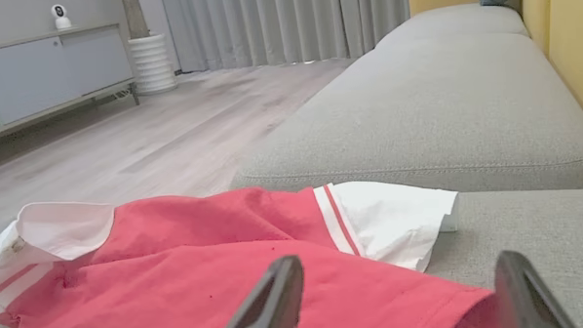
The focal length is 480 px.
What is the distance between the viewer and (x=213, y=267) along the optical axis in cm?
29.6

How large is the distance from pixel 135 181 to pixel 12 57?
1.147 metres

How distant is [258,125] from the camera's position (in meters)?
2.416

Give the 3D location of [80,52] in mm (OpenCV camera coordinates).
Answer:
(-1143, -601, 3035)

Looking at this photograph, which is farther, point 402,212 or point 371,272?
point 402,212

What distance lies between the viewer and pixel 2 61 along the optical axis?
2592mm

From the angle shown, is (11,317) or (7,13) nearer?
(11,317)

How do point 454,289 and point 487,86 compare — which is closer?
point 454,289

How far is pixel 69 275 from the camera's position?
14.61 inches

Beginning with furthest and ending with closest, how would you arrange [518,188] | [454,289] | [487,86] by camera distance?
[487,86]
[518,188]
[454,289]

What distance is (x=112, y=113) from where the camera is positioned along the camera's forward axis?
10.783 feet

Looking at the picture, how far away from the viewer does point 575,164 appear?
0.566 metres

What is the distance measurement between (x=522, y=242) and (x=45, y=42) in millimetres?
2947

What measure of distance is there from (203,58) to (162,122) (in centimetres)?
176.2

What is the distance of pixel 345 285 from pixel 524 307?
0.173 m

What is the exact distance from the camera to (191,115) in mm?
2875

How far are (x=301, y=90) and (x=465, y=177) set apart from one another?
2.475 m

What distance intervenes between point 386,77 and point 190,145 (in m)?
1.389

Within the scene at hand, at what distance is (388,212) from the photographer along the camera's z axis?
0.345 meters

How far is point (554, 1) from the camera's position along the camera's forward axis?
4.359 ft

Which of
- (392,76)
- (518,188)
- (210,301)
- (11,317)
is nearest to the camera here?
(210,301)

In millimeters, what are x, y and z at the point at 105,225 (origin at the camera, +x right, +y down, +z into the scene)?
(-146, 51, 417)

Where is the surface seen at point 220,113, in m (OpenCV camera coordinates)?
(-0.370, -0.264, 2.808)
